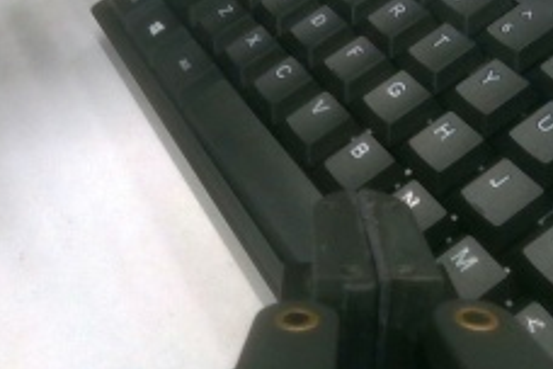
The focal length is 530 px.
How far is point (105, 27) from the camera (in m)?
0.192
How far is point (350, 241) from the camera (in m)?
0.082
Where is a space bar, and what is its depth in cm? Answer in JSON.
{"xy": [270, 183], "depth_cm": 13.7}
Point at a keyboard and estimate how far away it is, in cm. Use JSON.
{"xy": [401, 49], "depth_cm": 15.0}
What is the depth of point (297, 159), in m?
0.144
